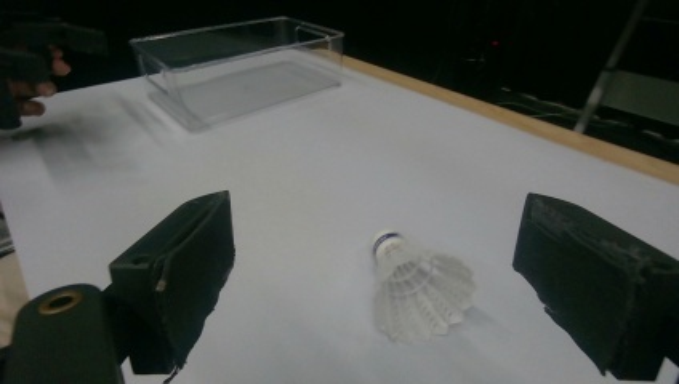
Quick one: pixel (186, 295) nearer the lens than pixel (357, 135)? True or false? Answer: True.
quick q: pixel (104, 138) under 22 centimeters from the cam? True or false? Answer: False.
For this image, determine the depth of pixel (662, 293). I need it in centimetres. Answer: 5.6 centimeters.
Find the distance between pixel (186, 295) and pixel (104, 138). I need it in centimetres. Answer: 41.9 centimeters.
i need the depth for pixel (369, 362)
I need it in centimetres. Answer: 20.2 centimeters.
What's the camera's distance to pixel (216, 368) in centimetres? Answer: 19.8 centimeters.
